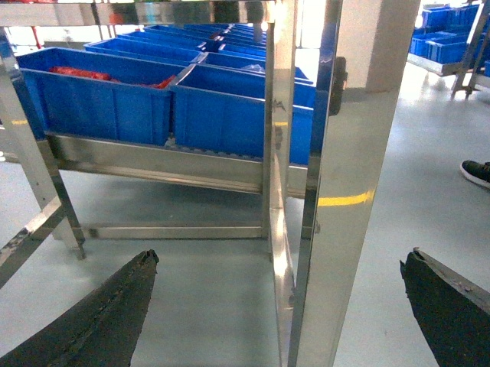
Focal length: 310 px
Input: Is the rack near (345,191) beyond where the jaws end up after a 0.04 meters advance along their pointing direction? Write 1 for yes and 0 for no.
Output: 1
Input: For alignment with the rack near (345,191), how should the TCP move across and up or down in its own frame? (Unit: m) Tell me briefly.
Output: You'd move 0.052 meters to the right and 0.030 meters down.
